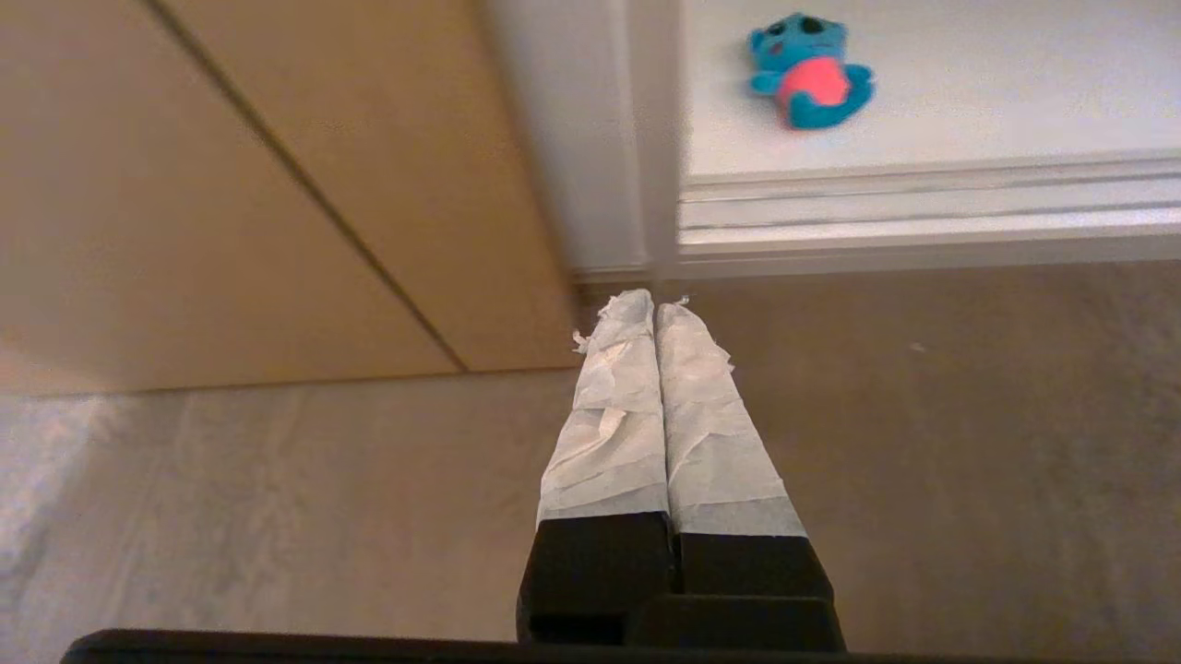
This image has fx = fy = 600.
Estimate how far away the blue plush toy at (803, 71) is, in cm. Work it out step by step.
Actual span ~ 11.2 cm
Edges: (765, 95), (845, 47)
Span in pixels = sqrt((845 - 765)**2 + (95 - 47)**2) = 93 px
Depth = focal length * actual span / span in pixels = 600 * 11.2 / 93 = 72.3 cm
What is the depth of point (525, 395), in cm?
73.8
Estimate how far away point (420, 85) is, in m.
0.342
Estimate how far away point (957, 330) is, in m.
0.713
